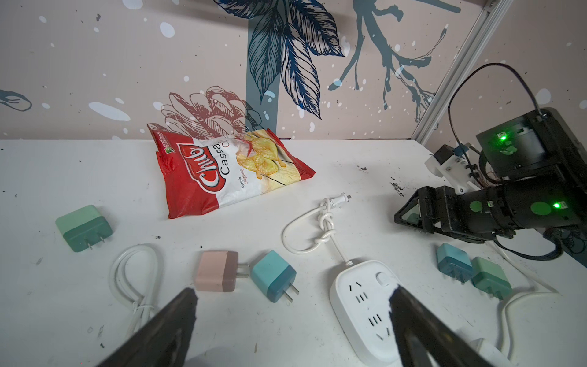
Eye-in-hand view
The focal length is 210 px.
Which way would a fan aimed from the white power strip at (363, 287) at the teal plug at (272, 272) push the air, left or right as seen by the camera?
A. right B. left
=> B. left
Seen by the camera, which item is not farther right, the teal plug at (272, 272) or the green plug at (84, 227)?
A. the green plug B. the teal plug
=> A. the green plug
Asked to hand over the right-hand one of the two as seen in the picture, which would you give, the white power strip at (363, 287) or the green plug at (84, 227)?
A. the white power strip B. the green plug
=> A. the white power strip
